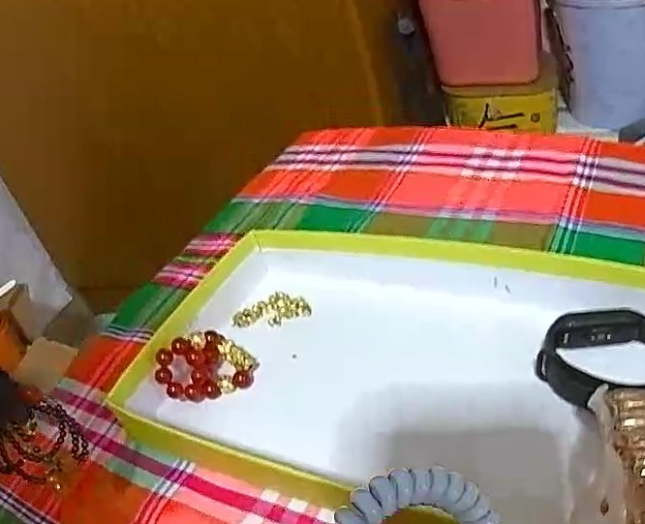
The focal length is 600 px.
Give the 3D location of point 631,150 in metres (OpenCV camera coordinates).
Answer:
(0.232, -0.097, 0.410)

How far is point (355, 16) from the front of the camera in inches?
29.97

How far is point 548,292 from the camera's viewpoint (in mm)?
296

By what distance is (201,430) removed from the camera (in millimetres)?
295

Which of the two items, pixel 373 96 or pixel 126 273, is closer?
pixel 373 96

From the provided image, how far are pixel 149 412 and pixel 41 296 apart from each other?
109.6 centimetres

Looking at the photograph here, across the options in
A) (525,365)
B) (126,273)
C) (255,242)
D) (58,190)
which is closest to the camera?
(525,365)

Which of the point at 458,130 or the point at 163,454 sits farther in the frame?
the point at 458,130

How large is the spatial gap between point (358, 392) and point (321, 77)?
2.088 feet

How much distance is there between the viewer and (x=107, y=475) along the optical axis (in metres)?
0.291

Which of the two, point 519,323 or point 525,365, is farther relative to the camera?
point 519,323

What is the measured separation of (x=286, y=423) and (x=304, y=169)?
0.897 feet

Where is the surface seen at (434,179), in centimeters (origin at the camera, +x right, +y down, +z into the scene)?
(8.2, -6.4, 44.0)

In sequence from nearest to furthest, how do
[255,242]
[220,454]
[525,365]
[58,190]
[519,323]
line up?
[220,454] → [525,365] → [519,323] → [255,242] → [58,190]

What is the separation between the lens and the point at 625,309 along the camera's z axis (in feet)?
0.863

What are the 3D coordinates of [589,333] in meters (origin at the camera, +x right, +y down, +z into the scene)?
(0.127, 0.029, 0.263)

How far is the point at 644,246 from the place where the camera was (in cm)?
32.4

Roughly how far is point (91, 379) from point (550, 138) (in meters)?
0.381

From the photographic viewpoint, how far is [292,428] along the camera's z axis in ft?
0.920

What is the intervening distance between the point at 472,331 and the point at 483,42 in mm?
788

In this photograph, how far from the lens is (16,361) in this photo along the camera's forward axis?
91.9cm

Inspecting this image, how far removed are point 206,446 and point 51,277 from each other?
3.880 feet

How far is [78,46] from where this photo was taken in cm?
88.2
